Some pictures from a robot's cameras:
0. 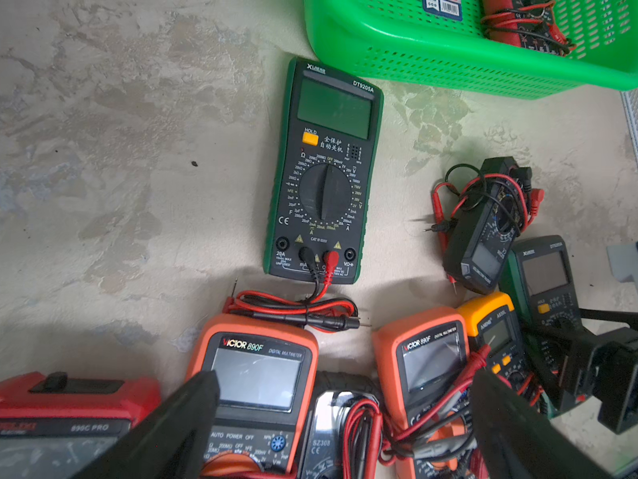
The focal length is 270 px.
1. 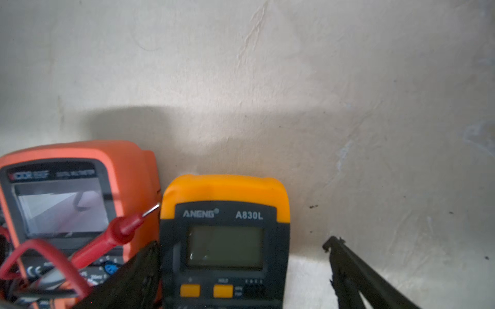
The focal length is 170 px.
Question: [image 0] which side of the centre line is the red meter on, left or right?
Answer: left

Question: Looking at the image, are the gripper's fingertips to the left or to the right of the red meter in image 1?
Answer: right

